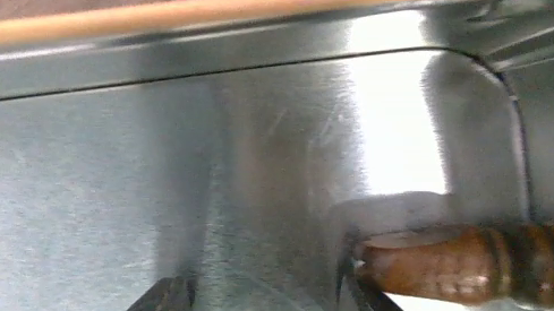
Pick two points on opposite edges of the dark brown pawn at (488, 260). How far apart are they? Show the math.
Actual size ~ 1.4 cm
Endpoints: (488, 227), (488, 300)
Size in the image = 300 - 227 = 73 px
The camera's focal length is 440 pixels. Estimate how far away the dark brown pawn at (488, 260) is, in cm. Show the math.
Distance = focal length * actual size / size in the image = 440 * 1.4 / 73 = 8.4 cm
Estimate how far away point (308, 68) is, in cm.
9.8
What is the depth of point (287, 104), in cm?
9.9
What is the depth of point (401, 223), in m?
0.098
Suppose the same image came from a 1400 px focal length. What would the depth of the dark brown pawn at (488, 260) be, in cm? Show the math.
Distance = focal length * actual size / size in the image = 1400 * 1.4 / 73 = 26.8 cm
